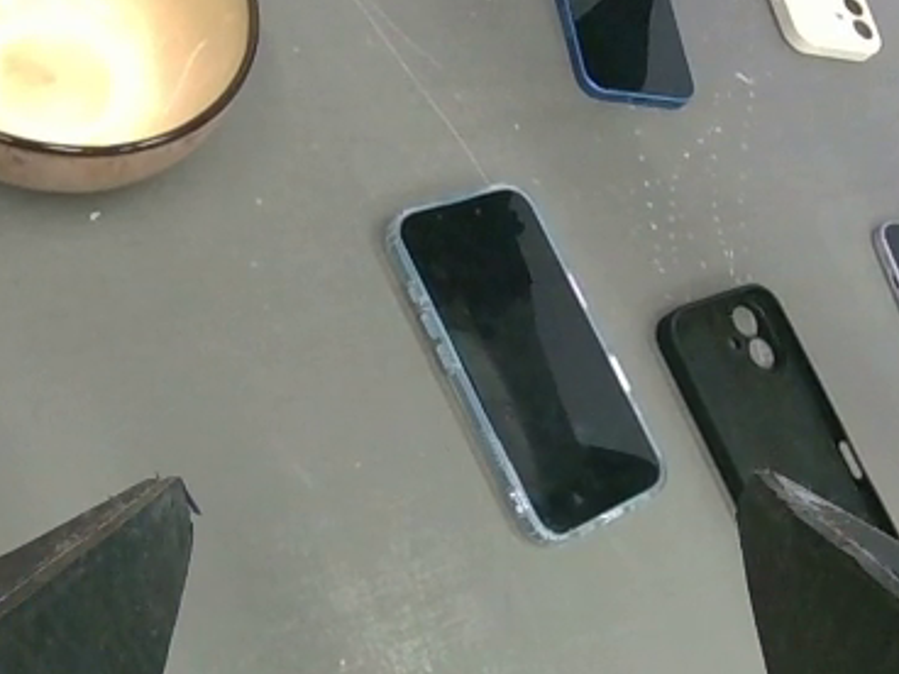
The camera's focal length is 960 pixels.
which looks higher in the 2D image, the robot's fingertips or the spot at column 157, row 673 The robot's fingertips
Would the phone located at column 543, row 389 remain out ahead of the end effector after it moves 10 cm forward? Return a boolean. True
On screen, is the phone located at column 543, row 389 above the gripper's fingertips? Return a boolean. True
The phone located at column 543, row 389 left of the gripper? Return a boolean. False
